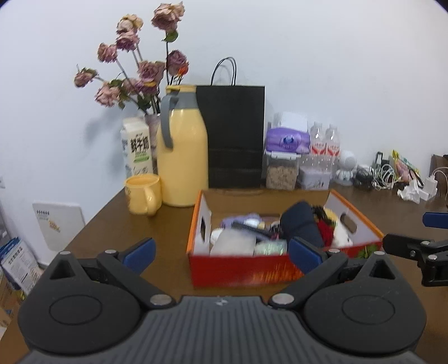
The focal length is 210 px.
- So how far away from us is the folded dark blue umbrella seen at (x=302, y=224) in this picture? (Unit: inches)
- 13.1 in
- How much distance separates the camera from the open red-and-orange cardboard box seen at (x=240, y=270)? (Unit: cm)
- 27.2 cm
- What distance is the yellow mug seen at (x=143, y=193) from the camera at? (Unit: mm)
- 478 mm
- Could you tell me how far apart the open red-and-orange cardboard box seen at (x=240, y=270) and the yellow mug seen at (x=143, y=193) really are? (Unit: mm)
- 315 mm
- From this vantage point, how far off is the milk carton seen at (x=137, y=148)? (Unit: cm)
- 57.5 cm
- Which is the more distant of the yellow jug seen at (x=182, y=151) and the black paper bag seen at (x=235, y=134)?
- The black paper bag
